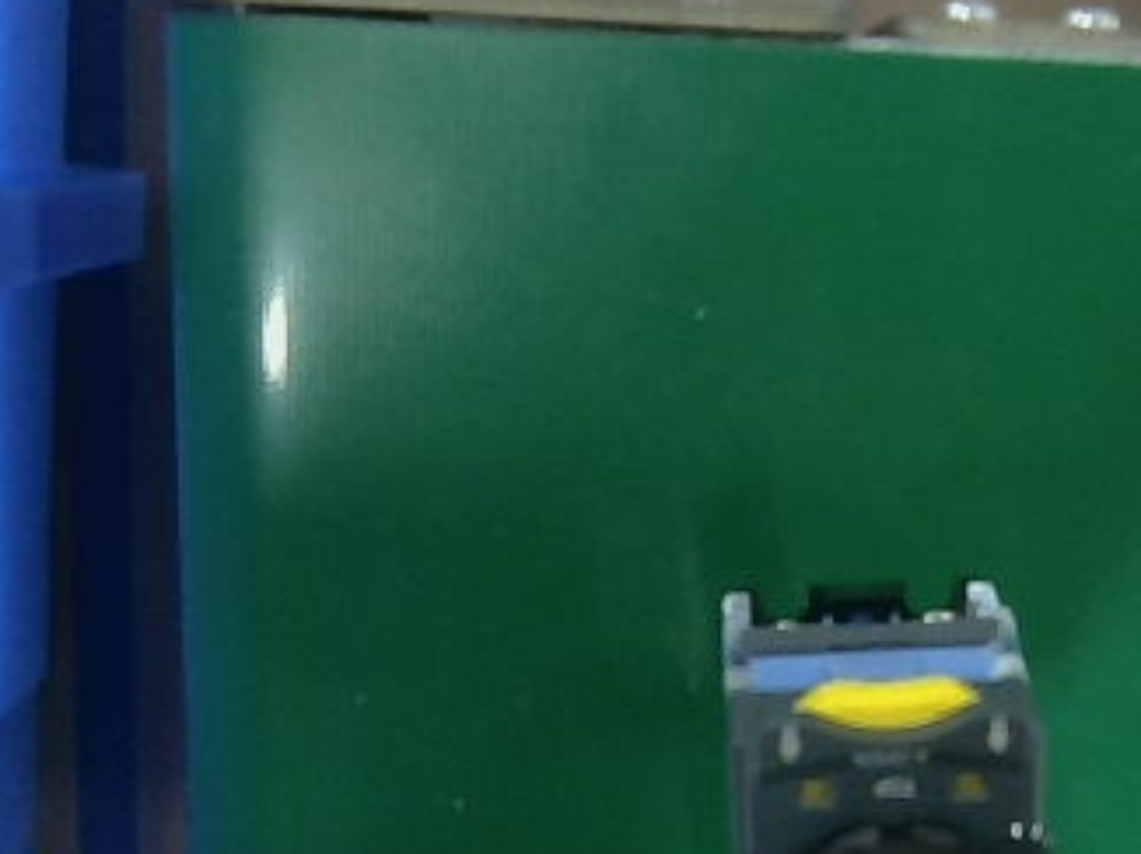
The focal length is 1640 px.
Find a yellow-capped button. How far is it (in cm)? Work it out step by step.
Pixel: (887, 708)
Opposite edges: (796, 708), (978, 701)
Size in the image = √((978 − 796)² + (708 − 701)²) = 182 px
Real size ≈ 1.7 cm
Distance = focal length × real size ÷ size in the image = 1640 × 1.7 ÷ 182 = 15.3 cm
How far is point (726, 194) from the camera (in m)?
0.19
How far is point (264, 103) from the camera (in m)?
0.19
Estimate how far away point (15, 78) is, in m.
0.22
